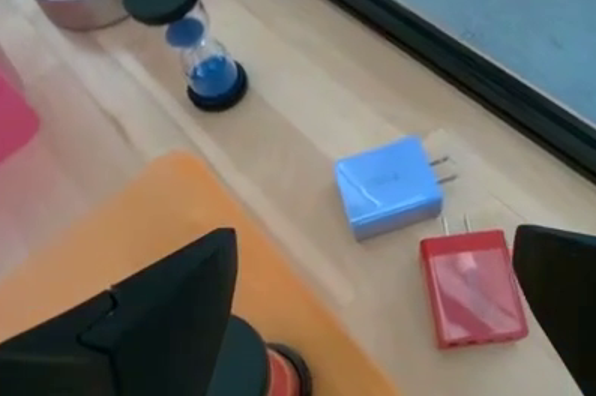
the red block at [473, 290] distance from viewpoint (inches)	9.9
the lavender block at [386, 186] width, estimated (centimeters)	5.6
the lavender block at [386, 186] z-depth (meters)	0.285
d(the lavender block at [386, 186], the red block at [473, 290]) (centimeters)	7.4
